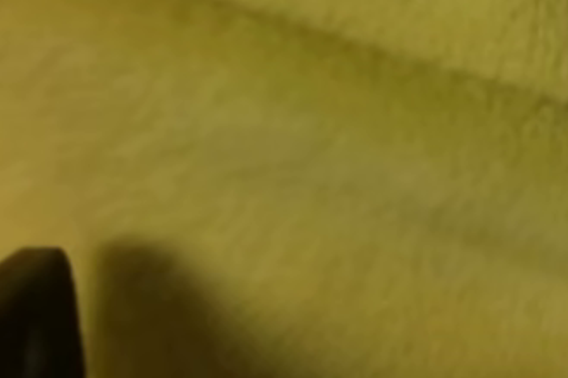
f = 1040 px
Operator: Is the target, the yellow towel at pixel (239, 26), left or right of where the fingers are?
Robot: Left, no doubt.
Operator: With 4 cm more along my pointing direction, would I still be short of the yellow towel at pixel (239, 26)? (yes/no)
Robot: No
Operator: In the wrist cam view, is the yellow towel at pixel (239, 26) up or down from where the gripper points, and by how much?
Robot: It's 2.8 cm up.
